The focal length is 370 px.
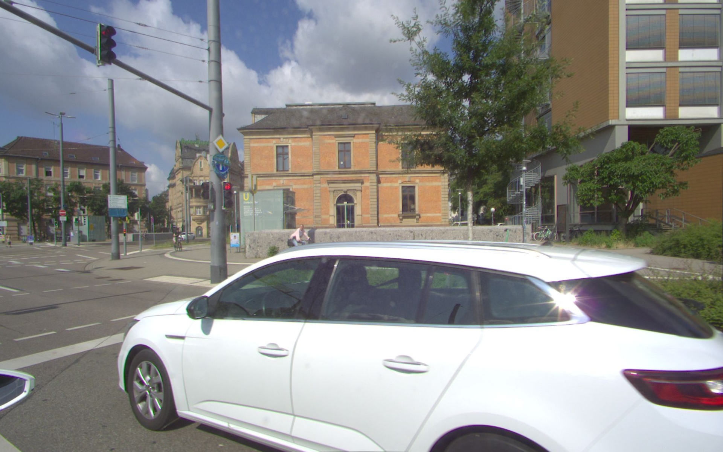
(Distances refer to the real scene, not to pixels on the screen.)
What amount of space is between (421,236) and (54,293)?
14.0m

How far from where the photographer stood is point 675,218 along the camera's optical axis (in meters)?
23.8

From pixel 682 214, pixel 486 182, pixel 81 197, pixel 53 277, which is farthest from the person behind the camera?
pixel 81 197

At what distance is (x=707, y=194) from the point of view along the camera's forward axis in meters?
21.7

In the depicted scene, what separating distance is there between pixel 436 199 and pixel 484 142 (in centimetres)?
2970

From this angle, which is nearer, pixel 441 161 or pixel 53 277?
pixel 441 161

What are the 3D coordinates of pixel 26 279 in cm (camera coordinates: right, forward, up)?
(-1233, 1358, -164)

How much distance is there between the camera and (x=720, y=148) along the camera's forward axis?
78.7ft

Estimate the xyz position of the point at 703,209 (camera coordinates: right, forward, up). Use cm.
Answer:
(2024, 2191, 132)

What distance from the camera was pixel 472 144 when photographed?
750 centimetres

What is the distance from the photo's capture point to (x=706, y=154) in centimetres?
2162

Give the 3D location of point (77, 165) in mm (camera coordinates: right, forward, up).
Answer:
(-58358, 75807, 13249)

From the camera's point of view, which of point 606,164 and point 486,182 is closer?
point 486,182

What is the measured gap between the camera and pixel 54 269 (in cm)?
1718

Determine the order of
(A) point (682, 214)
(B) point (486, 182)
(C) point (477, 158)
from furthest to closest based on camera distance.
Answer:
(A) point (682, 214), (B) point (486, 182), (C) point (477, 158)

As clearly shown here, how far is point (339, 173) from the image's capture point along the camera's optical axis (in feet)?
116

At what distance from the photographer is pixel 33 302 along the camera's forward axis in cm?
885

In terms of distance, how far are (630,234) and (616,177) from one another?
3424mm

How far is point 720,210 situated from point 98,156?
97.6m

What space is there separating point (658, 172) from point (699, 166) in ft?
15.9

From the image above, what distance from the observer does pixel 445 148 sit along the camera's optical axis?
23.9 ft

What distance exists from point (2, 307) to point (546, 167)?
3581cm

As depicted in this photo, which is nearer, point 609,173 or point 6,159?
point 609,173
